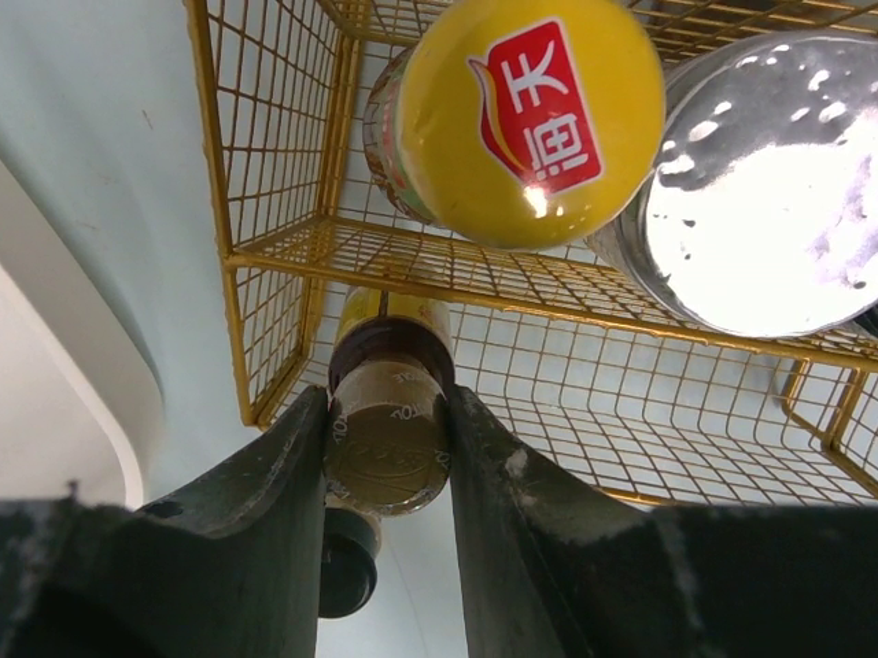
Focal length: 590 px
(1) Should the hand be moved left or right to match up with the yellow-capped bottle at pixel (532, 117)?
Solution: right
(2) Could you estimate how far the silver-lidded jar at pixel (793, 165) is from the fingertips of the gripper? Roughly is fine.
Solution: ~0.10 meters
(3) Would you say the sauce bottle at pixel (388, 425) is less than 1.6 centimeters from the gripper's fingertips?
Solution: no
